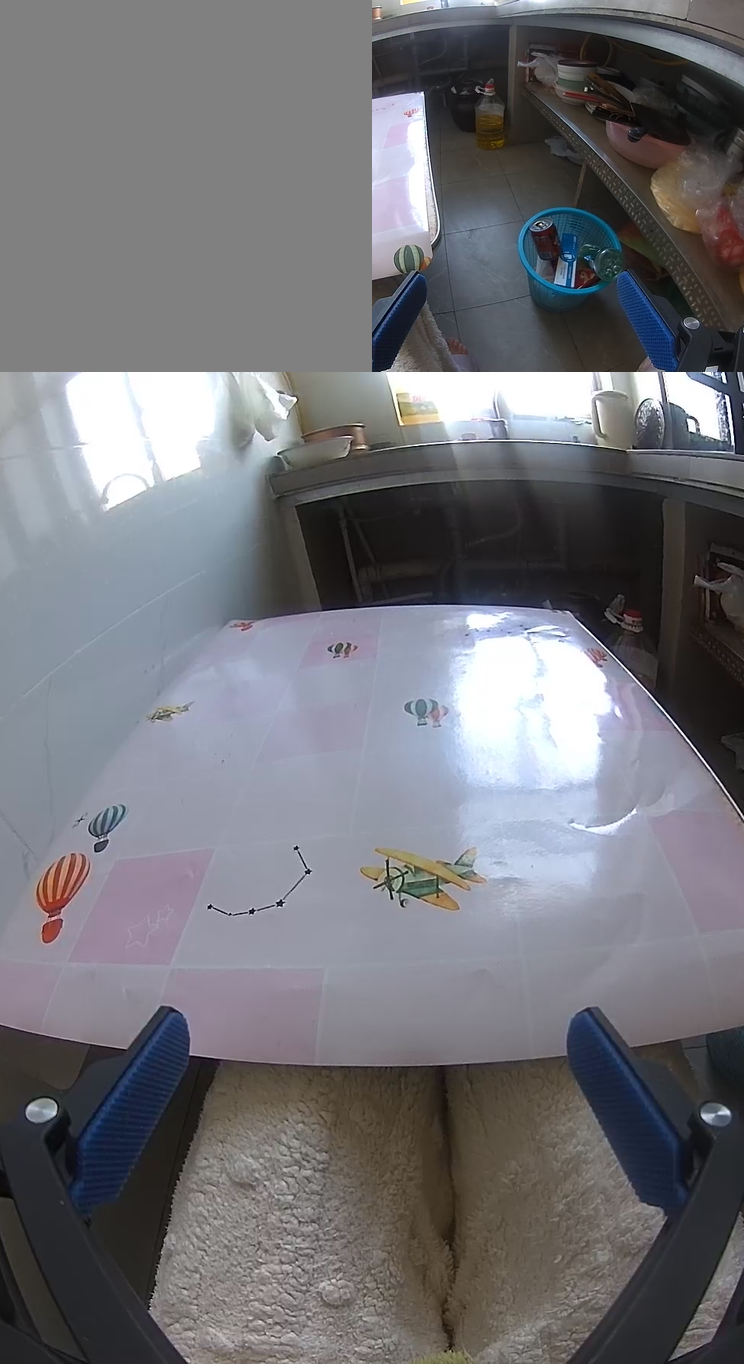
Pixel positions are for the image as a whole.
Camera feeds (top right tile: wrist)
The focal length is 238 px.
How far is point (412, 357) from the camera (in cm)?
19.0
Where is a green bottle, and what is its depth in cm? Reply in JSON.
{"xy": [603, 260], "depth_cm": 46.3}
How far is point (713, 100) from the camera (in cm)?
46.8
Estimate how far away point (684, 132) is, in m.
0.513
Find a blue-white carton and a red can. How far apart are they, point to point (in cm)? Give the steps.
Blue-white carton: pixel (566, 264), depth ≈ 56.5 cm
Red can: pixel (545, 238), depth ≈ 55.4 cm
Difference in the image plane ≈ 8.4 cm
Depth difference = 56.5 − 55.4 = 1.1 cm
Total distance = √(difference in the image plane² + depth difference²) = √(8.4² + 1.1²) = 8.5 cm
